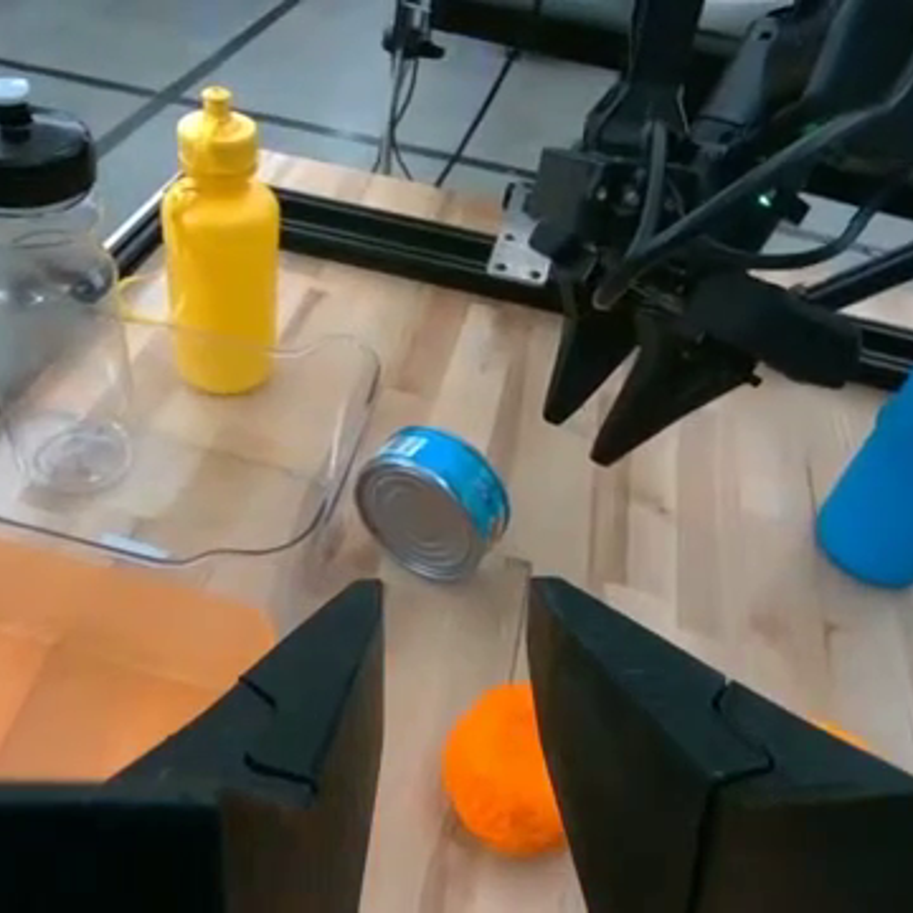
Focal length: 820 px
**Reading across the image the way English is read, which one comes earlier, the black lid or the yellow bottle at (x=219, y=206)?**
the black lid

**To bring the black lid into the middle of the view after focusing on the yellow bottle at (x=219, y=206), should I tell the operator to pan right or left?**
left

